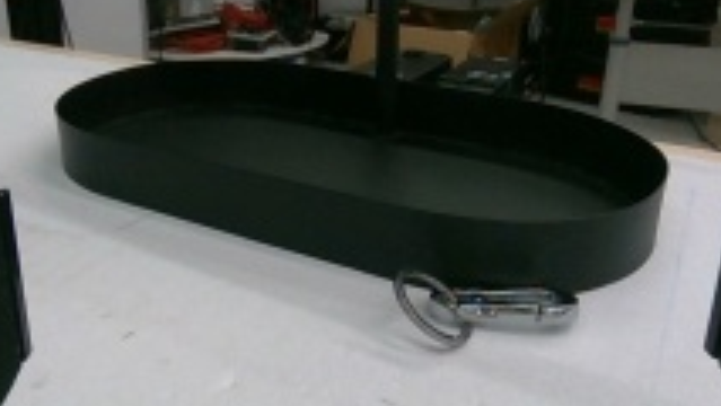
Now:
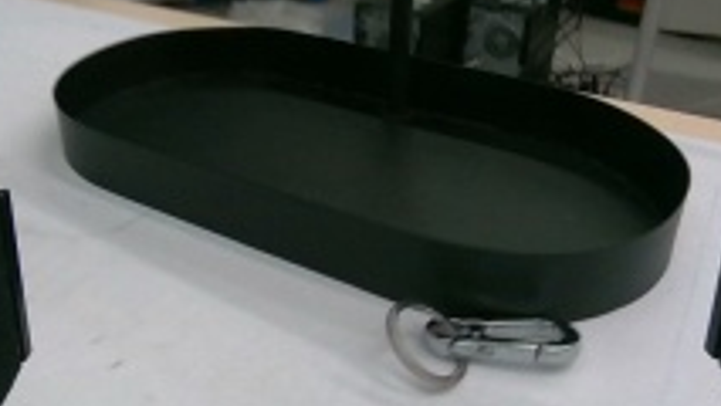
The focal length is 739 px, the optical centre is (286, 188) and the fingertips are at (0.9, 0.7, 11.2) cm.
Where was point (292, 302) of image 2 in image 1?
[298, 283]
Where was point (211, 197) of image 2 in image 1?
[215, 193]
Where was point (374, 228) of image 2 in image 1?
[376, 206]
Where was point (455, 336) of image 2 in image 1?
[459, 301]
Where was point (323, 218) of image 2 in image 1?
[326, 201]
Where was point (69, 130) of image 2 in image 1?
[70, 141]
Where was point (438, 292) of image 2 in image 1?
[439, 267]
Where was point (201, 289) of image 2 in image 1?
[207, 274]
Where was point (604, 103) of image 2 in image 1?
[582, 112]
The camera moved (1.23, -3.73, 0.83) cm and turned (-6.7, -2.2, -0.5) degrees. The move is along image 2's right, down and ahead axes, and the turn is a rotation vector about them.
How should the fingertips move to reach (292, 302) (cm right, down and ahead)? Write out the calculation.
In image 1: (298, 283)
Lens distortion: small
Corrected for the turn = (298, 283) rotated by (6.7, 2.2, 0.5) degrees = (326, 196)
Parallax in y = 196 - 302 = -106 px
Pixels from centre = 196 - 188 = 8 px
Depth = (focal length * move down - pixels from centre * move ahead) / parallax = (739 * (-3.73) - 8 * 0.83) / (-106) = (-2756.47 - 6.64) / (-106) = -2763.11 / (-106) = 26.1 cm
Right of the camera = (x - centre x) * depth / focal length = (292 - 286) * 26.1 / 739 = 0.2 cm
Down from the camera = (y - centre y) * depth / focal length = (302 - 188) * 26.1 / 739 = 4.0 cm
From the fingertips = (right, down, depth) - fingertips = (0.2, 4.0, 26.1) - (0.9, 0.7, 11.2) = (-0.7, 3.3, 14.9) cm
Between the fingers? no
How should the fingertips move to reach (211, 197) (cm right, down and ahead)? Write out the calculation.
In image 1: (215, 193)
Lens distortion: small
Corrected for the turn = (215, 193) rotated by (6.7, 2.2, 0.5) degrees = (244, 106)
Parallax in y = 106 - 197 = -91 px
Pixels from centre = 106 - 188 = -82 px
Depth = (focal length * move down - pixels from centre * move ahead) / parallax = (739 * (-3.73) - (-82) * 0.83) / (-91) = (-2756.47 - (-68.06)) / (-91) = -2688.41 / (-91) = 29.5 cm
Right of the camera = (x - centre x) * depth / focal length = (211 - 286) * 29.5 / 739 = -3.0 cm
Down from the camera = (y - centre y) * depth / focal length = (197 - 188) * 29.5 / 739 = 0.4 cm
From the fingertips = (right, down, depth) - fingertips = (-3.0, 0.4, 29.5) - (0.9, 0.7, 11.2) = (-3.9, -0.3, 18.3) cm
Between the fingers? no
